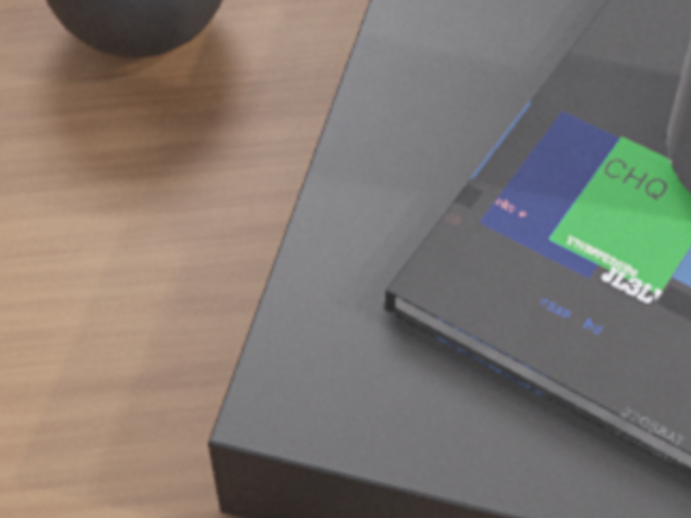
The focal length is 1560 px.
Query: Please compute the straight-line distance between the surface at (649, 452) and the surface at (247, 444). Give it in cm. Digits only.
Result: 10.7
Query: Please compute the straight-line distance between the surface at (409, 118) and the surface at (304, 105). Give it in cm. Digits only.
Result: 7.1
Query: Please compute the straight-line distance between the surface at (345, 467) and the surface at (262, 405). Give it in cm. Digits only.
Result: 3.0
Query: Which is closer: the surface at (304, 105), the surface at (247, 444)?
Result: surface at (247, 444)
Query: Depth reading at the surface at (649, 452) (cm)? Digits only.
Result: 41.7
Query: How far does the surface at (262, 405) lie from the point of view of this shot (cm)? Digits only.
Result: 42.7
